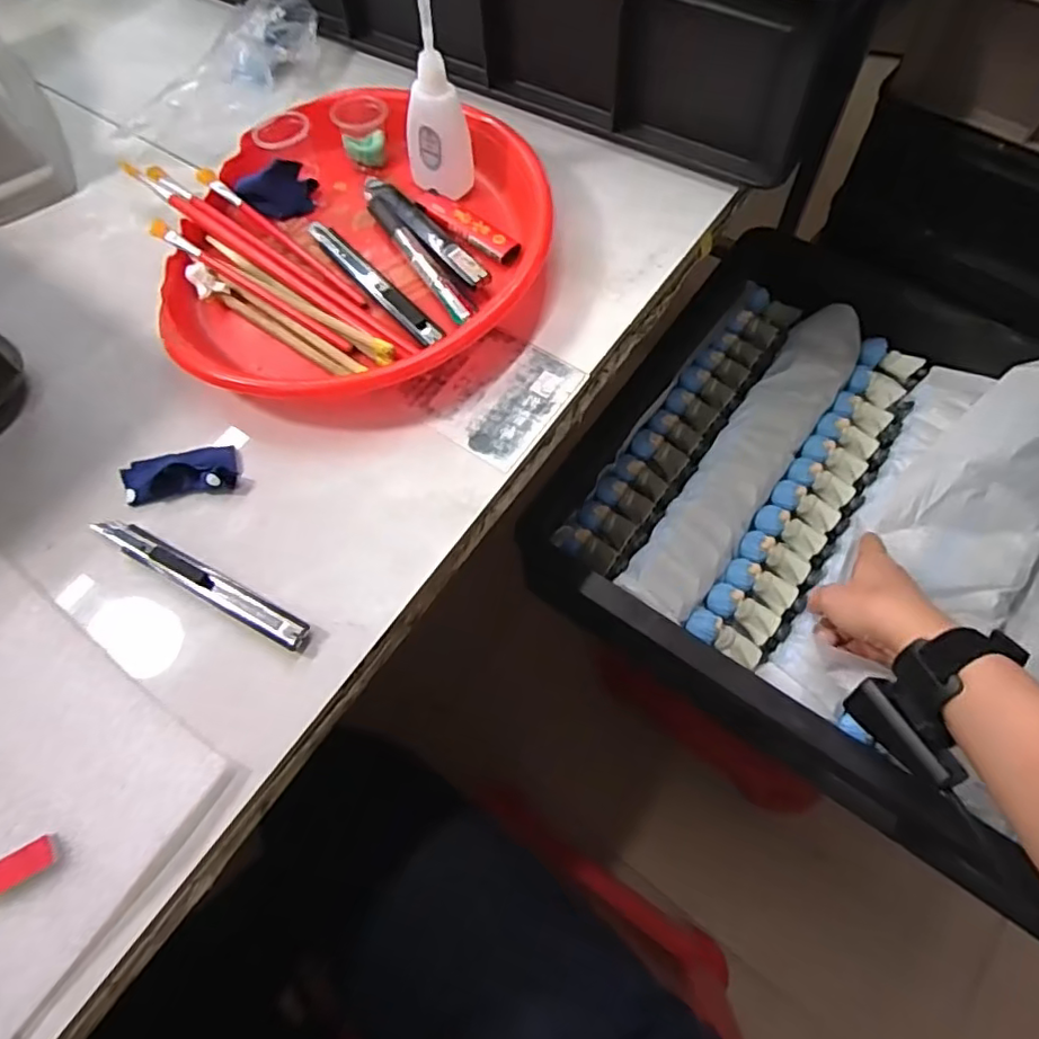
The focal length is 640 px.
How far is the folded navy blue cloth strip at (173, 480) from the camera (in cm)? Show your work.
Endpoints: (122, 484), (241, 465)
Real size ≈ 6.8 cm
Size in pixels = √((241 - 122)² + (484 - 465)²) = 121 px
Distance = focal length × real size / size in pixels = 640 × 6.8 / 121 = 36.0 cm
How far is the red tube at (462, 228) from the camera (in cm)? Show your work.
Endpoints: (417, 197), (515, 259)
Real size ≈ 7.6 cm
Size in pixels = √((515 - 417)² + (259 - 197)²) = 116 px
Distance = focal length × real size / size in pixels = 640 × 7.6 / 116 = 41.9 cm
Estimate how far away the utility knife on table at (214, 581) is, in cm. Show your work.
Endpoints: (99, 523), (308, 643)
Real size ≈ 12.5 cm
Size in pixels = √((308 - 99)² + (643 - 523)²) = 241 px
Distance = focal length × real size / size in pixels = 640 × 12.5 / 241 = 33.2 cm
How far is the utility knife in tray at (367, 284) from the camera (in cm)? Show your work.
Endpoints: (309, 224), (436, 341)
Real size ≈ 10.9 cm
Size in pixels = √((436 - 309)² + (341 - 224)²) = 173 px
Distance = focal length × real size / size in pixels = 640 × 10.9 / 173 = 40.3 cm
